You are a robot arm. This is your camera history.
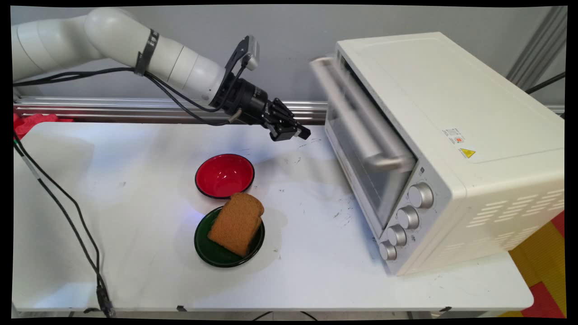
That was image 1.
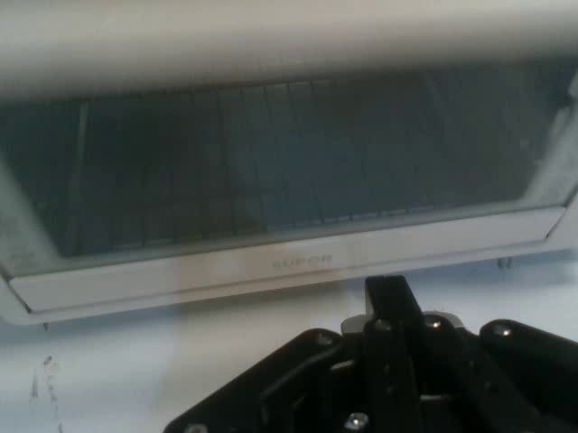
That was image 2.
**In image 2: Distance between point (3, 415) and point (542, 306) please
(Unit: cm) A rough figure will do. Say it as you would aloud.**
Forty-one centimetres.

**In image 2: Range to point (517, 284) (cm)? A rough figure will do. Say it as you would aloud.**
Forty-five centimetres.

